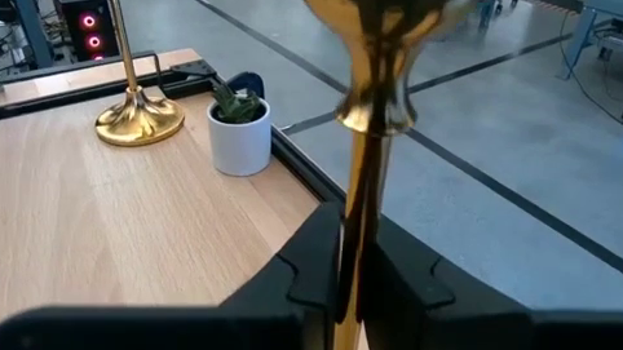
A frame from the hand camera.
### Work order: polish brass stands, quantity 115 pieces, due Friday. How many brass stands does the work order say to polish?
115 pieces

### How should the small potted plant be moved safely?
Hold it by the pot and keep it upright

### Let me know the depth of the spot at <535, 252>. Report lengths in centimeters.
157.5

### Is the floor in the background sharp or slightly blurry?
Slightly blurry

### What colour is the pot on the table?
The pot is white.

